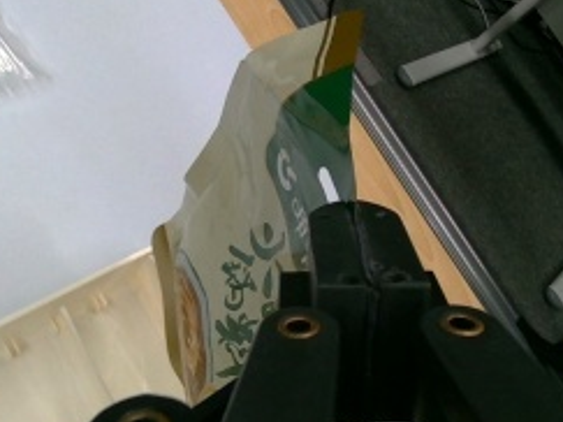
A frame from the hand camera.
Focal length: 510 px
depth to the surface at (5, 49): 35 centimeters
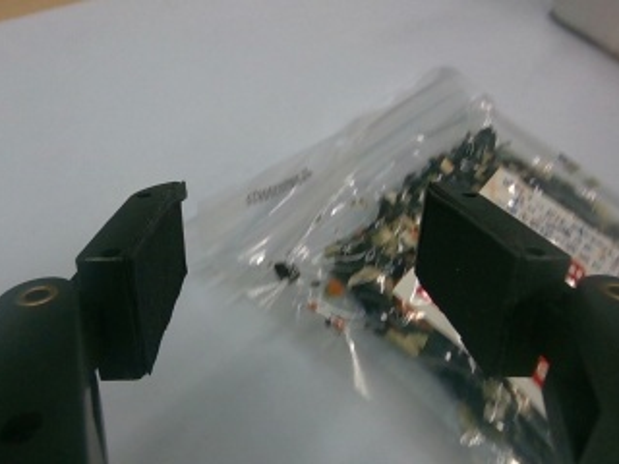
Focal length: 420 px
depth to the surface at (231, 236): 17 centimeters
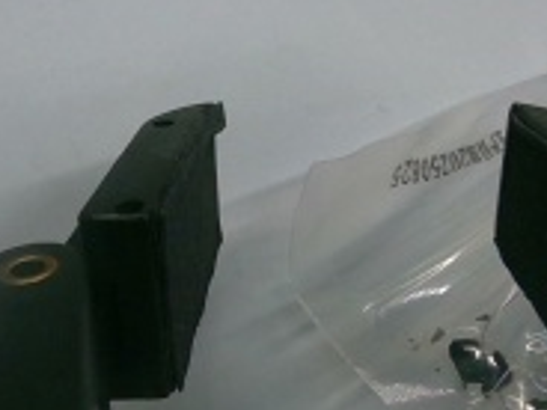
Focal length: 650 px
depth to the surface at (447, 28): 16 centimeters
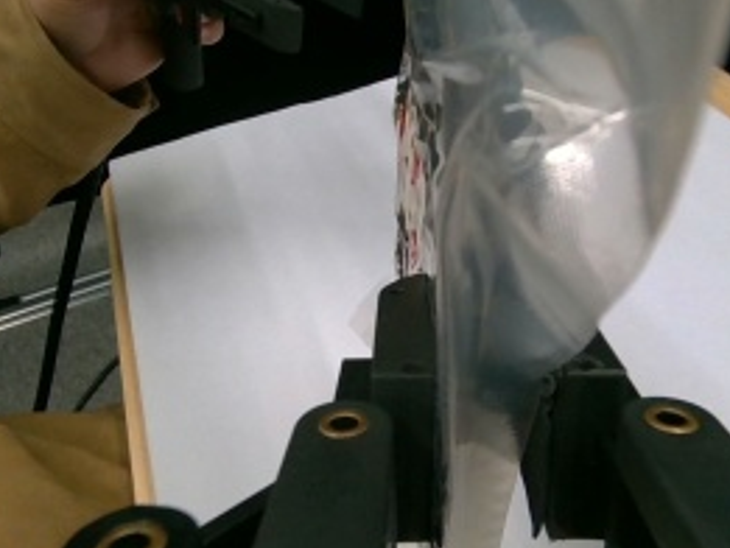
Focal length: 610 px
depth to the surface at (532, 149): 7 centimeters
